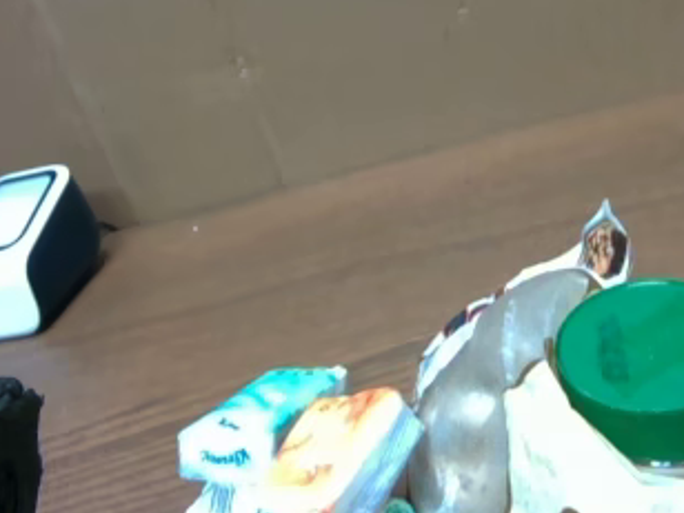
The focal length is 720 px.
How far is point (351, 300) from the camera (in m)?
0.461
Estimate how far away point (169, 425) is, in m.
0.401
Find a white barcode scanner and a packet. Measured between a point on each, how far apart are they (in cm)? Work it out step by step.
White barcode scanner: at (16, 265), depth ≈ 51.8 cm
Packet: at (229, 438), depth ≈ 31.0 cm
Difference in the image plane ≈ 21.3 cm
Depth difference = 51.8 - 31.0 = 20.8 cm
Distance = √(difference in the image plane² + depth difference²) = √(21.3² + 20.8²) = 29.8 cm
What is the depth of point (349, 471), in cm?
25.3
